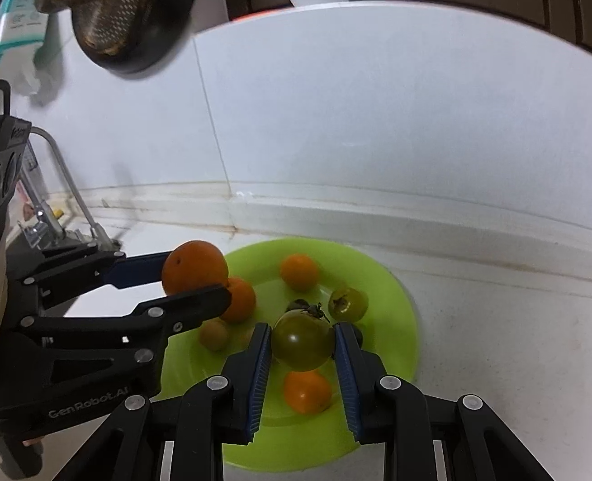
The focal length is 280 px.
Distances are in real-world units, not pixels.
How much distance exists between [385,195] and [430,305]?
116mm

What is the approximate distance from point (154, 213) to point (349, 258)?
31.3 centimetres

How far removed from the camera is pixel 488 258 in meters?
0.245

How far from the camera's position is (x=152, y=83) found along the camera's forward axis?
26.5 centimetres

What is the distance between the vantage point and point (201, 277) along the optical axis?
0.144 meters

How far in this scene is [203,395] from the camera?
6.7cm

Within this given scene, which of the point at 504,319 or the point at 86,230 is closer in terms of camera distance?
the point at 504,319

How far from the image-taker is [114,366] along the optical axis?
0.074 metres

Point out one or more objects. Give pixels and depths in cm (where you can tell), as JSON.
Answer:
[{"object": "pan", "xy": [117, 7]}, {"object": "plate", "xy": [393, 301], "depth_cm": 21.3}, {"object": "small green tomato", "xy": [348, 303], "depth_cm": 20.7}, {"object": "faucet", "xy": [74, 184]}]

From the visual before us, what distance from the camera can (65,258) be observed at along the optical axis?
4.93 inches

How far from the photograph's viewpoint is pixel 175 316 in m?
0.116

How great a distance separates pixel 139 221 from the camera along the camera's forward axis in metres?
0.423

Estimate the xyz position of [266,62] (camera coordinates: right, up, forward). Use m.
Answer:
(-0.028, 0.165, 0.220)

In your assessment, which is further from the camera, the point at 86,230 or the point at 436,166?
the point at 86,230

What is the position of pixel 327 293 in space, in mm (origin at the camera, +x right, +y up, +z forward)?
(28, -47, 247)

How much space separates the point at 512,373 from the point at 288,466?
0.183 meters

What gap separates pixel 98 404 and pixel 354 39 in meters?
0.275

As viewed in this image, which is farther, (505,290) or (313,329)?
(505,290)
